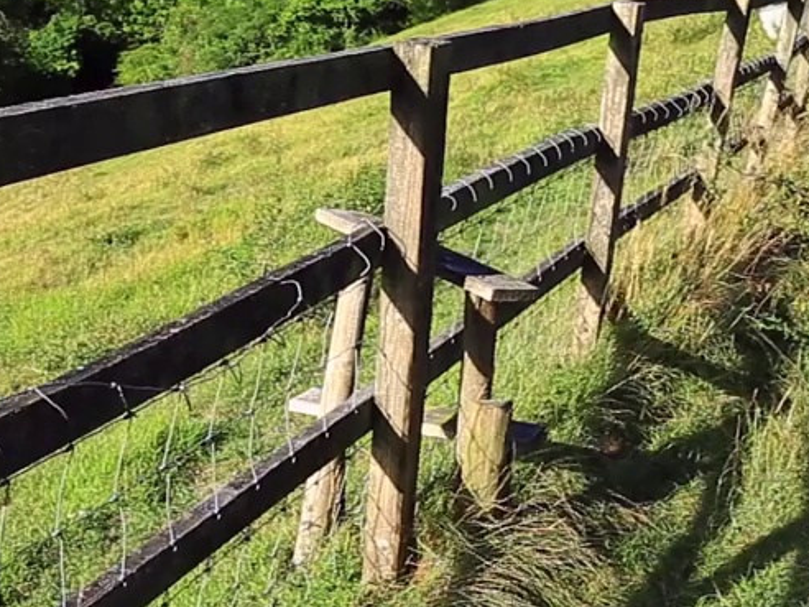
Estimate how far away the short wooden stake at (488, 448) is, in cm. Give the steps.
Opposite edges: (485, 399), (482, 509)
True span ≈ 37.0 cm
Apparent span = sqrt((485 - 482)^2 + (509 - 399)^2) = 110 px
Focal length ≈ 1350 px
Distance from the camera = focal length * true span / apparent span = 1350 * 37.0 / 110 = 454.1 cm
